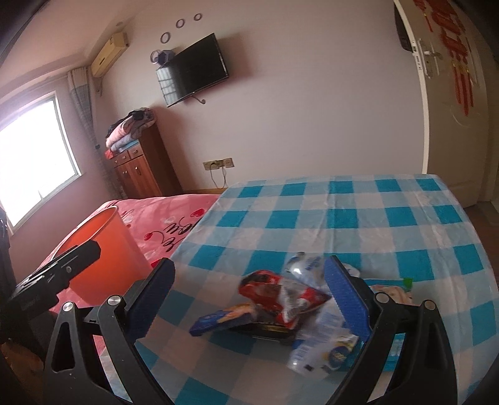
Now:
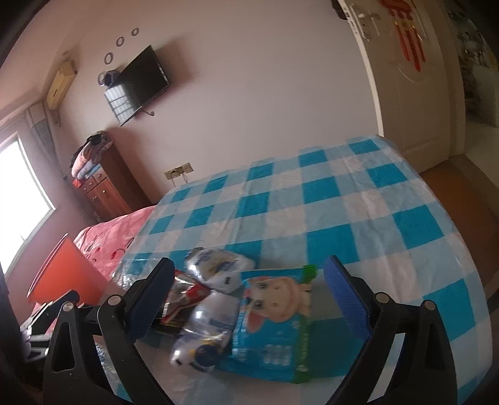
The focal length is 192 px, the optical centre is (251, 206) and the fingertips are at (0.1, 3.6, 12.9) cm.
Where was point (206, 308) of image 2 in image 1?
[335, 312]
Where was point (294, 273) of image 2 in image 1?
[397, 283]
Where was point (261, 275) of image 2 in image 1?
[378, 284]
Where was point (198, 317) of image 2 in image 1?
[326, 321]
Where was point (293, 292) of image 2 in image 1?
[403, 298]
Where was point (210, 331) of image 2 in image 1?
[342, 333]
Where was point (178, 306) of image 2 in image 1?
[299, 311]
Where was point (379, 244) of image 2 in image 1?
[445, 268]
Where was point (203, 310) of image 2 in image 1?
[332, 314]
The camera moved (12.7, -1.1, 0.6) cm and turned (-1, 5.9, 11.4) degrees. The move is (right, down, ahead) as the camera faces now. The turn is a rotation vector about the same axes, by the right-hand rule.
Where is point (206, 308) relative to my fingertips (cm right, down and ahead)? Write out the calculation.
Same point in image 1: (335, 312)
Lens distortion: too large to triangulate
Depth by eye ~ 15.6 cm
Right of the camera ~ -4.1 cm
Down from the camera ~ 9.4 cm
From the fingertips = (right, down, depth) - fingertips = (-4.1, 9.4, 15.6) - (0.1, 3.6, 12.9) = (-4.2, 5.8, 2.7) cm
Would closing now pinch that exact spot? no
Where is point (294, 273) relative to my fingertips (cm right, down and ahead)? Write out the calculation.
Same point in image 1: (397, 283)
Lens distortion: too large to triangulate
Depth by eye ~ 17.0 cm
Right of the camera ~ 4.1 cm
Down from the camera ~ 6.3 cm
From the fingertips = (right, down, depth) - fingertips = (4.1, 6.3, 17.0) - (0.1, 3.6, 12.9) = (4.0, 2.7, 4.1) cm
Would closing now pinch that exact spot? no
